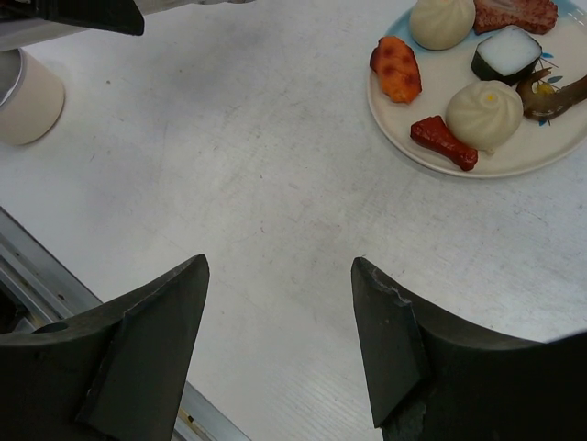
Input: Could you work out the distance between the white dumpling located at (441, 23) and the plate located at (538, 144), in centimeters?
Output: 14.1 cm.
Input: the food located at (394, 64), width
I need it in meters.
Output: 0.036 m.
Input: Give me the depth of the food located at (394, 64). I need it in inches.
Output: 13.3 in.
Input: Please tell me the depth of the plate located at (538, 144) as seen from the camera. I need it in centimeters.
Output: 30.6 cm.
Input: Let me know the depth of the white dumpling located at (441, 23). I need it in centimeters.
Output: 32.9 cm.
